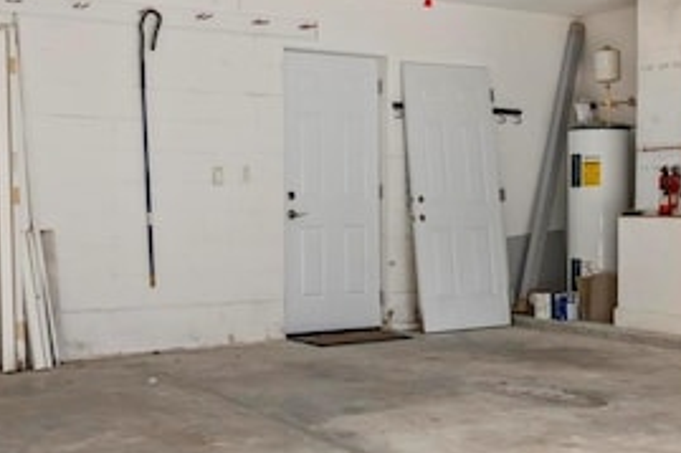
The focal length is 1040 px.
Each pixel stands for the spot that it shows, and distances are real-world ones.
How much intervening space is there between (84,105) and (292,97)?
1.70m

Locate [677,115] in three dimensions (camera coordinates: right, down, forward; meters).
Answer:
(2.62, -0.87, 7.96)

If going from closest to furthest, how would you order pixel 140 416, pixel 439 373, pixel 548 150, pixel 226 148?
pixel 140 416, pixel 439 373, pixel 226 148, pixel 548 150

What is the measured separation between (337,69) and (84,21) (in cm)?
211

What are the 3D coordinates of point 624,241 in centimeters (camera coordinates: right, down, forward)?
(227, 12, 820)

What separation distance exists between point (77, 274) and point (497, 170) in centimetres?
383

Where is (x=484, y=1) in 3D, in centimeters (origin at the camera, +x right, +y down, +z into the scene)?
(126, -197, 896)

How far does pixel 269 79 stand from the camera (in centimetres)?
810

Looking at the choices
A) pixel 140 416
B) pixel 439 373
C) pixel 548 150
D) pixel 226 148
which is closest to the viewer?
pixel 140 416

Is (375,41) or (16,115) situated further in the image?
(375,41)

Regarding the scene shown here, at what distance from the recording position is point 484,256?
8.96 m

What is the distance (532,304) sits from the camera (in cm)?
904

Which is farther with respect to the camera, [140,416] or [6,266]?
[6,266]

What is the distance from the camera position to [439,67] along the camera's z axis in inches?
352

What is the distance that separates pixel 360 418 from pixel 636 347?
3105mm

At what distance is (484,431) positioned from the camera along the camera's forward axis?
16.1 ft

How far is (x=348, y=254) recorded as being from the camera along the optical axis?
8.54 m

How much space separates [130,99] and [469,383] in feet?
10.6

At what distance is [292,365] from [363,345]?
1001 millimetres

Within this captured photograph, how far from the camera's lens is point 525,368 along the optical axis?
6.68m

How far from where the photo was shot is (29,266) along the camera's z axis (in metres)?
6.97

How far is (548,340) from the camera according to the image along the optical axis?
26.3 ft

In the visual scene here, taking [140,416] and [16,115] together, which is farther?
[16,115]
